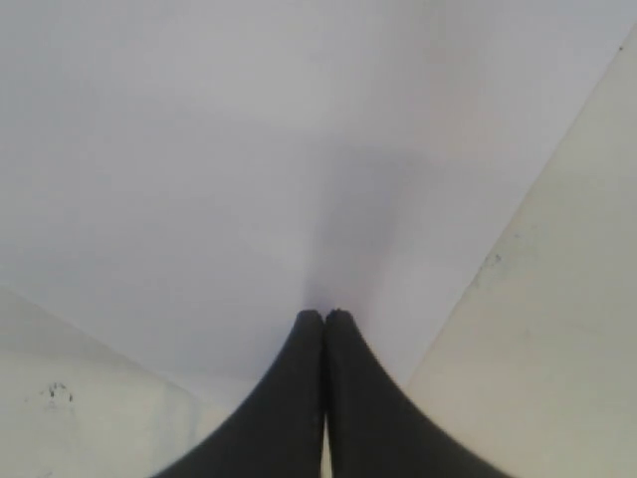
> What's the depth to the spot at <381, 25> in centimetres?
~13.1 cm
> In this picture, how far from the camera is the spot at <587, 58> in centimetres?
~13.8 cm
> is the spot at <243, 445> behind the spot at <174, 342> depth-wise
no
